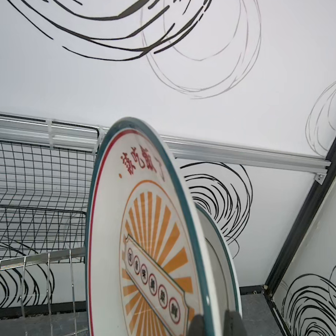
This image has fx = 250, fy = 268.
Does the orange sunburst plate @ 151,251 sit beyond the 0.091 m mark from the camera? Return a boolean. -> true
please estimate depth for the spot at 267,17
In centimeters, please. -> 41 cm
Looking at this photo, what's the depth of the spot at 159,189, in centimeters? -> 15 cm
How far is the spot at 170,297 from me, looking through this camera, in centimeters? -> 14 cm
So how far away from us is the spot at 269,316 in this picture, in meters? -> 0.63 m
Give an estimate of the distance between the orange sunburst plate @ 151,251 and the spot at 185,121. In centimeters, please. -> 35 cm
